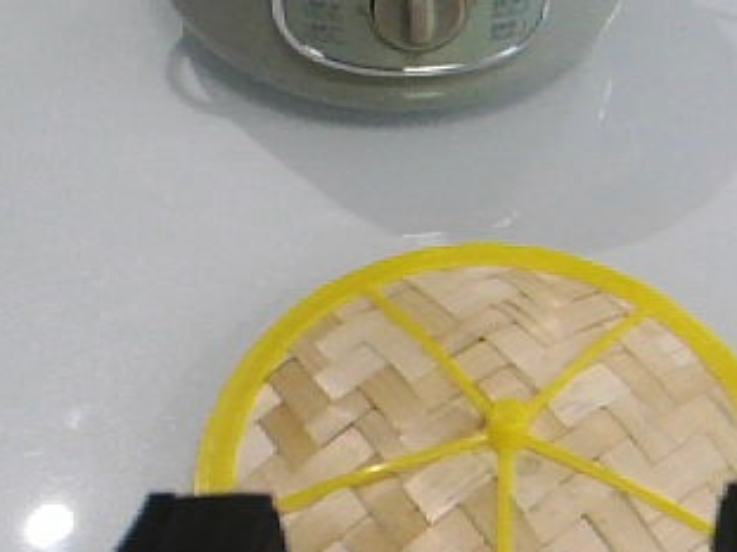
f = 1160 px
Query: Tell me: the spot at pixel [86, 437] or the spot at pixel [261, 524], which is nearer the camera?
Result: The spot at pixel [261, 524].
Query: Tell me: the spot at pixel [686, 439] or the spot at pixel [617, 79], which is nearer the camera?
Result: The spot at pixel [686, 439].
Query: Tell me: the spot at pixel [534, 477] or the spot at pixel [65, 337], which is nearer the camera?
Result: The spot at pixel [534, 477].
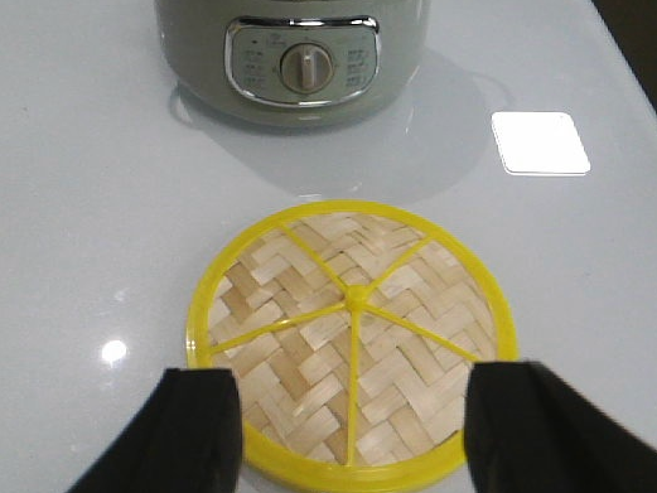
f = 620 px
Query: Tell me: the spot at pixel [390, 173] or the spot at pixel [392, 343], which is nearer the camera?
Result: The spot at pixel [392, 343].
Query: Tell me: the spot at pixel [42, 440] or the spot at pixel [479, 69], which is nearer the camera?
Result: The spot at pixel [42, 440].
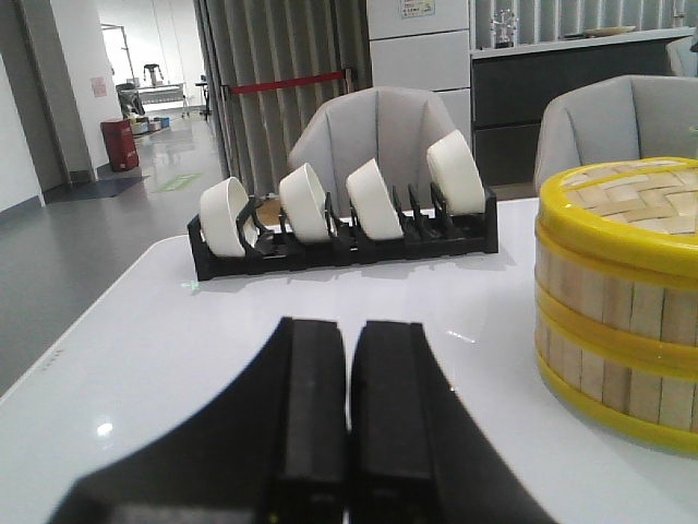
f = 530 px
Query: Tell me: the spot at pixel [180, 286] or the spot at pixel [271, 443], which is nearer the camera?
Result: The spot at pixel [271, 443].
Query: Tell me: the spot at pixel [437, 188] or the spot at pixel [321, 442], which is nearer the camera?
Result: The spot at pixel [321, 442].
